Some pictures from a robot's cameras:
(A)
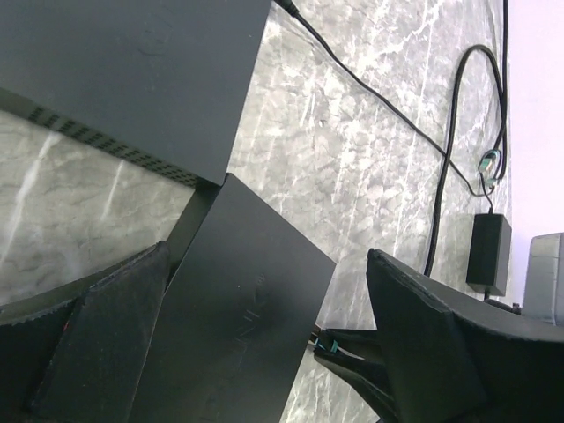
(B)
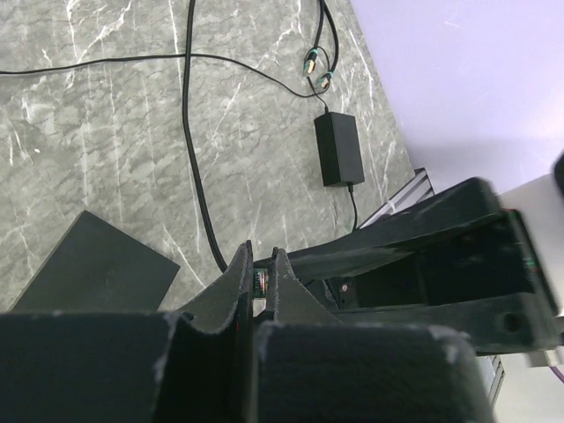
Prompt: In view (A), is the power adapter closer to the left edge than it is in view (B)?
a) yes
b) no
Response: b

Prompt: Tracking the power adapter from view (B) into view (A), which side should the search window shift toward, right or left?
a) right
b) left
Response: a

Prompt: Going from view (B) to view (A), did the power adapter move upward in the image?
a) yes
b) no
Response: b

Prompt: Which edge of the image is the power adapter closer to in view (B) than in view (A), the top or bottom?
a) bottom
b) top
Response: b

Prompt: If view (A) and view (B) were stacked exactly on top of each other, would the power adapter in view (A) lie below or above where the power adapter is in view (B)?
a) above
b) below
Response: b

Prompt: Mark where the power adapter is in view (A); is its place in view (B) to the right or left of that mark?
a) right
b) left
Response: b

